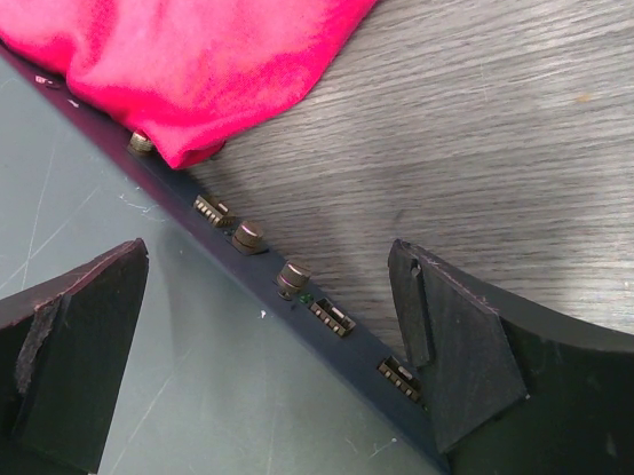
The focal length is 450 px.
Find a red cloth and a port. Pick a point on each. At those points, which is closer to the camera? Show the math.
Red cloth: at (195, 31), depth ≈ 18.5 cm
Port: at (326, 311), depth ≈ 16.1 cm
Compare the depths: 16.1 < 18.5
Closer: port
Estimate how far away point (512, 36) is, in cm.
14.4
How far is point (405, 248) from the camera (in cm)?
13.4
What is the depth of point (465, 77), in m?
0.15
